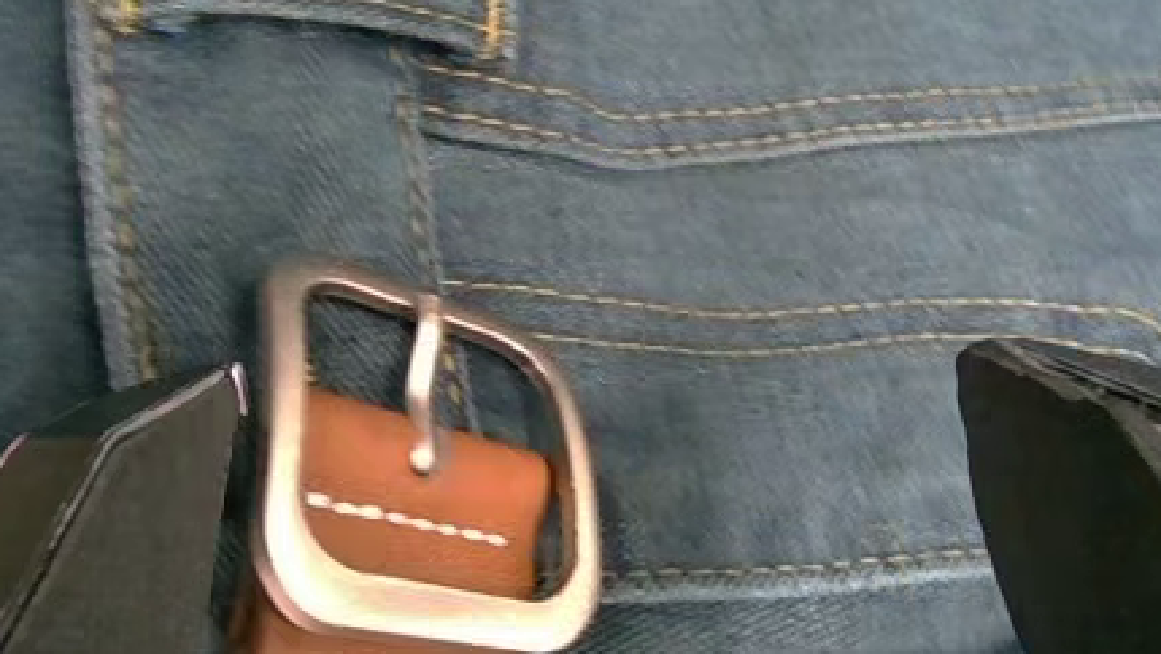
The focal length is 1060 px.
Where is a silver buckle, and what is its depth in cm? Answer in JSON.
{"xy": [317, 587], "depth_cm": 9.7}
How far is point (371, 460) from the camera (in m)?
0.107
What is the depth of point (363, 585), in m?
0.100
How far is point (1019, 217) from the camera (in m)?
0.178
